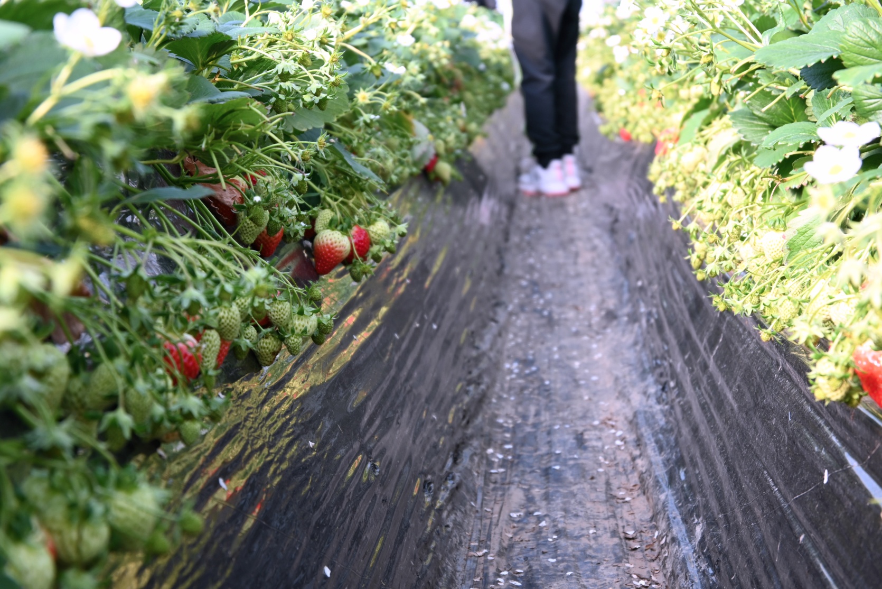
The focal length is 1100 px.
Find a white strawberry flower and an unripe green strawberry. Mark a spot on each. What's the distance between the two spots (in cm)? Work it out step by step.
White strawberry flower: at (85, 33), depth: about 48.1 cm
Unripe green strawberry: at (50, 373), depth: about 48.7 cm
Gap across the image: about 15.0 cm
Depth gap = 48.7 - 48.1 = 0.6 cm
Distance = sqrt(gap across the image^2 + depth gap^2) = sqrt(15.0^2 + 0.6^2) = 15.0 cm
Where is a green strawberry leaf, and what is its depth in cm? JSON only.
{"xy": [168, 194], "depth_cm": 60.5}
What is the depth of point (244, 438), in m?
0.64
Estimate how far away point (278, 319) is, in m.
0.69
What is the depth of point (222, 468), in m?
0.61
